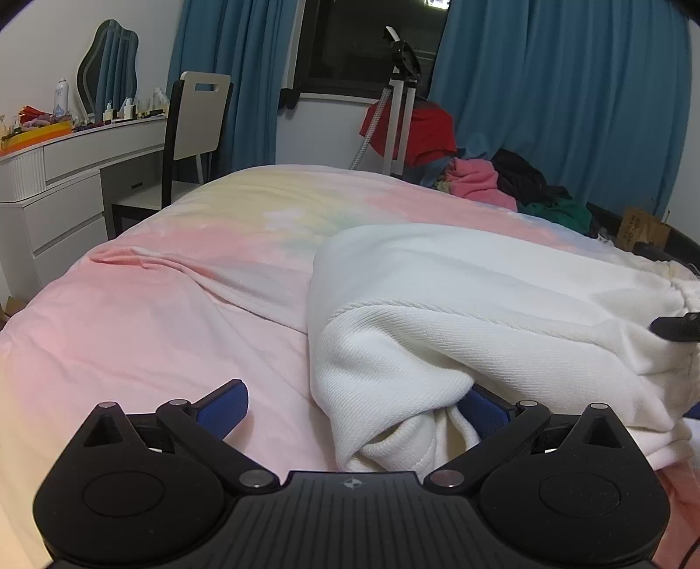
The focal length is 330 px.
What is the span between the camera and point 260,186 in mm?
562

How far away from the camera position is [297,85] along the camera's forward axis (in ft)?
5.153

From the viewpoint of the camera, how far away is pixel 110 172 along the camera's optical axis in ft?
4.059

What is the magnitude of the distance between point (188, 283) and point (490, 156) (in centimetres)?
161.2

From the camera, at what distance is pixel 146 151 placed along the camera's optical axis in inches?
42.81

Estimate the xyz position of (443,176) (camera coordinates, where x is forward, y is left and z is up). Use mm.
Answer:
(1386, -424, 604)

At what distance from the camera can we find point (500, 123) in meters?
1.348

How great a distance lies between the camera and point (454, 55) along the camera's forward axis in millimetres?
1188

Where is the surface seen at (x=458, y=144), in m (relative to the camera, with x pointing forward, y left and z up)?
(1.428, -0.533, 0.813)

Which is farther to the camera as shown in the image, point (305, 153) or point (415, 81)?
point (305, 153)

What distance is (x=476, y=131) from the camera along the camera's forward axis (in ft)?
4.591

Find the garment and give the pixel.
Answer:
(459, 315)

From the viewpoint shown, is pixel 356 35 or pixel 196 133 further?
pixel 356 35

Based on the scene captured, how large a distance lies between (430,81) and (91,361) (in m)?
1.745

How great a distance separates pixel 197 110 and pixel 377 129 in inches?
30.33

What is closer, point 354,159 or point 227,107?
point 227,107

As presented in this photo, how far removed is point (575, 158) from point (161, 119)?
2060 mm

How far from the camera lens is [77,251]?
2.823ft
